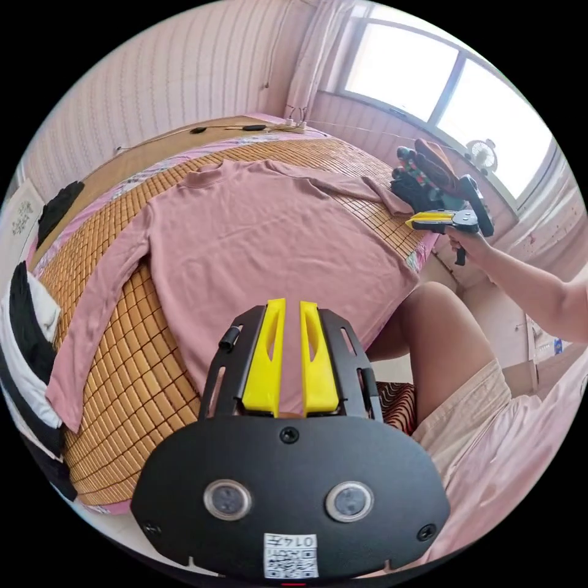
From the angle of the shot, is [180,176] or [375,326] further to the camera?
[180,176]

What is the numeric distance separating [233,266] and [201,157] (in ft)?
1.971

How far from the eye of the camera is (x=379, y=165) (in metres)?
0.701

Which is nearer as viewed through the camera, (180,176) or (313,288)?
(313,288)

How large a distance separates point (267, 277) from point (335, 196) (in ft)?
1.101

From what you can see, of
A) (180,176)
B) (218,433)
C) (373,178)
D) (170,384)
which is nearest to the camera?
(218,433)

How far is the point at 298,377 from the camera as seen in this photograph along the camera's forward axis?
230 mm

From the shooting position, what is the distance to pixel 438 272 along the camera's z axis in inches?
49.59

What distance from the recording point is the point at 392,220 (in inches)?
17.51

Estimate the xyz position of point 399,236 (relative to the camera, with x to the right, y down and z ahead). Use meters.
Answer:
(0.288, -0.178, 0.414)

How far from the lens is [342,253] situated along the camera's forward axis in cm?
34.1

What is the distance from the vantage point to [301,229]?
35.2 centimetres

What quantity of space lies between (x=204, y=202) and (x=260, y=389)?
1.473ft

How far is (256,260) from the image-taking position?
0.991 ft

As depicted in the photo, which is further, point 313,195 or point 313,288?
point 313,195

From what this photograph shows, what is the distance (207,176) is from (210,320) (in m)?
0.406

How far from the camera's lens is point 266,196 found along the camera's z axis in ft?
1.273

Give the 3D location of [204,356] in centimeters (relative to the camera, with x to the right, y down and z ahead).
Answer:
(-12.6, 7.8, 21.3)

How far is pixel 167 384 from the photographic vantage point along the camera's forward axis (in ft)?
0.636

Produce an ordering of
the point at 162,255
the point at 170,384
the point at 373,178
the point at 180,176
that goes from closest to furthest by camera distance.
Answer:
the point at 170,384
the point at 162,255
the point at 180,176
the point at 373,178

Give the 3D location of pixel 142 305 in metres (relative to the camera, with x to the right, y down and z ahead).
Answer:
(-0.268, 0.010, 0.231)

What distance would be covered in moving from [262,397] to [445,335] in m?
0.367
